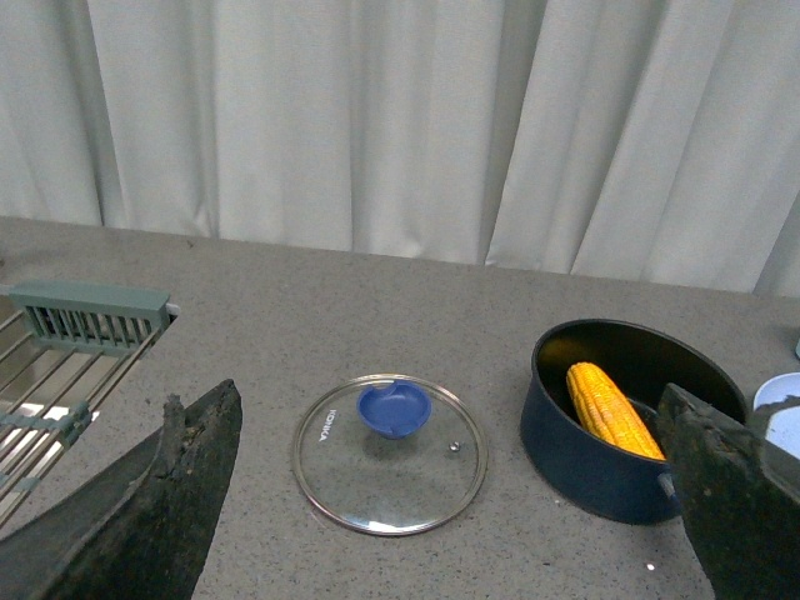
hand lateral shift for the corn near (606, 413): right by 166 mm
forward reach from the jaw tips to the corn near (606, 413): 241 mm
vertical aim offset for the corn near (606, 413), gripper frame: down by 221 mm
